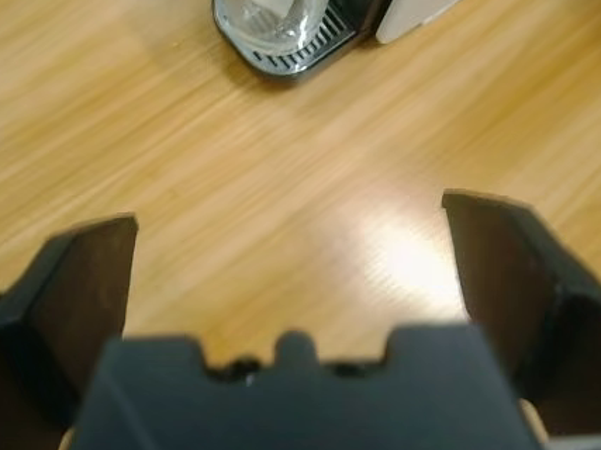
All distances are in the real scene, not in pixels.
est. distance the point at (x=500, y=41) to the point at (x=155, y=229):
30.0 cm
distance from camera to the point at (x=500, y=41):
34.1 cm
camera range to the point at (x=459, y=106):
32.4 cm
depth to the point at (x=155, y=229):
27.0 cm
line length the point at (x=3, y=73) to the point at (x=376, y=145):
25.8 cm
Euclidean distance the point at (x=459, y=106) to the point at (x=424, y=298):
14.8 cm
